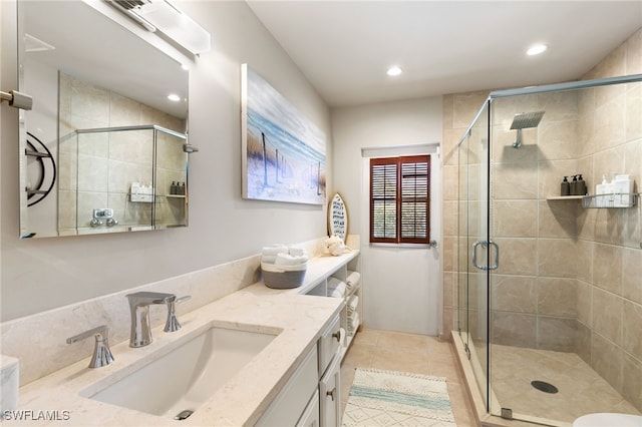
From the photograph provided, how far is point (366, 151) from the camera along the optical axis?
3.25 meters

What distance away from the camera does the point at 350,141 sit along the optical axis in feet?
10.6

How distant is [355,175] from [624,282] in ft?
7.45

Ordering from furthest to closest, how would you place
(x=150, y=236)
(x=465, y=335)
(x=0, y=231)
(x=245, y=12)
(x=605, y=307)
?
1. (x=465, y=335)
2. (x=605, y=307)
3. (x=245, y=12)
4. (x=150, y=236)
5. (x=0, y=231)

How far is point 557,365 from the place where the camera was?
2.24 meters

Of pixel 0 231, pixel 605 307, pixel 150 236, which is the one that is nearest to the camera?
pixel 0 231

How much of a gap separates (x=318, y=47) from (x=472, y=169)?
1.64 metres

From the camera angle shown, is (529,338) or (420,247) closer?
(529,338)

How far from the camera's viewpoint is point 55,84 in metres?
0.76

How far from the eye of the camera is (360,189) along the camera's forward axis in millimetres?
3215

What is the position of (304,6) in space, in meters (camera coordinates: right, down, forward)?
(-0.10, -1.19, 1.66)

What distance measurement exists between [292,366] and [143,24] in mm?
1229

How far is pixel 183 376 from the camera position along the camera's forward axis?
3.05 ft

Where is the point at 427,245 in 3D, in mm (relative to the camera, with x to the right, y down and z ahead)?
(1128, 334, 3045)

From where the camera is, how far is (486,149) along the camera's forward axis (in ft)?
7.14

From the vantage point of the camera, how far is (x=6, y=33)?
0.68 m

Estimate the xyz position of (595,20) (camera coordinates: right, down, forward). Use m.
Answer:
(1.71, -1.20, 1.79)

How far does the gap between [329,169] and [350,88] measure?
85cm

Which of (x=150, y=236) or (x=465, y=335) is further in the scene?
(x=465, y=335)

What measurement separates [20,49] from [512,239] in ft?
9.80

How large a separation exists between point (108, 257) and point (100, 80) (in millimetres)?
541

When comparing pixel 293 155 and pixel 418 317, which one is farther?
pixel 418 317

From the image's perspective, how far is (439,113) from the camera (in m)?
2.96
